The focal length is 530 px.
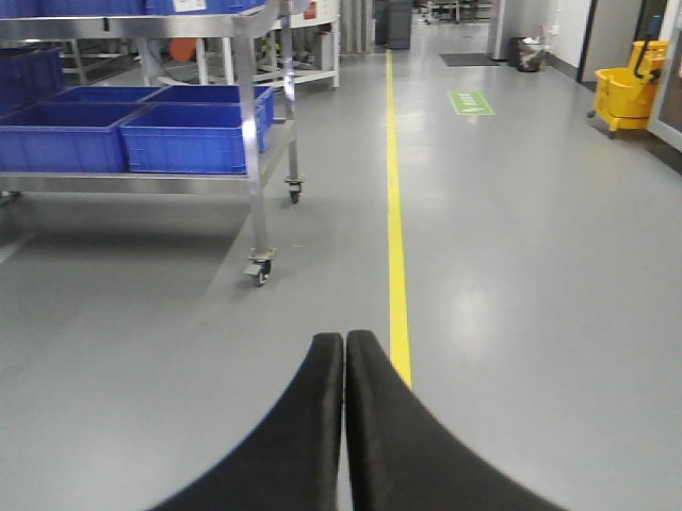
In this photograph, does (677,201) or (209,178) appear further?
(677,201)

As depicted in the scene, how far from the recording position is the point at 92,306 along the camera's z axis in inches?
71.38

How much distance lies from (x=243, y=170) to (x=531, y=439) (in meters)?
1.197

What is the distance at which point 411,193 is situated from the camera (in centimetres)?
261.8

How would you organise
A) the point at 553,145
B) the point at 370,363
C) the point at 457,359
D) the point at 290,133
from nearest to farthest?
the point at 370,363 → the point at 457,359 → the point at 290,133 → the point at 553,145

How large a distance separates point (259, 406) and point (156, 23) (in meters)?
1.117

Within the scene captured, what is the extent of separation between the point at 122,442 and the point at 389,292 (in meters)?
0.942

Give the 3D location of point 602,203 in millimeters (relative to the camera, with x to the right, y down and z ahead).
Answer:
(1226, -168, 2456)

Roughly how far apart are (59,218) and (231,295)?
1.141 metres

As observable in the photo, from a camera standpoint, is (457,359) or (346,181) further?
(346,181)

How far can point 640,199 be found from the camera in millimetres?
2498

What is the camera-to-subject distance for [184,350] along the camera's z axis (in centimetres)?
158.5

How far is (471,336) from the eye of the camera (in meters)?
1.605

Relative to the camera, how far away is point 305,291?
1856mm

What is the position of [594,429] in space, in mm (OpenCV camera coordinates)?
(617, 457, 1280)

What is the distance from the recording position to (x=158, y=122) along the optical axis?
2.049 m

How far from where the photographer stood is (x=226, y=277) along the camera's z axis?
195.3 centimetres

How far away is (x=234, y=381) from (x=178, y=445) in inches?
9.26

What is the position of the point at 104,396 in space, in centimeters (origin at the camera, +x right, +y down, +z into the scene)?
(-62.1, 42.0, 142.4)

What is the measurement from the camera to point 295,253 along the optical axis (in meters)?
2.100

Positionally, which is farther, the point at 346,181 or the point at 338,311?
the point at 346,181

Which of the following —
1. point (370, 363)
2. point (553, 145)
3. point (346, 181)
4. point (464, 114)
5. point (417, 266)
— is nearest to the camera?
point (370, 363)

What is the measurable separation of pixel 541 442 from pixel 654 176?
2071 millimetres
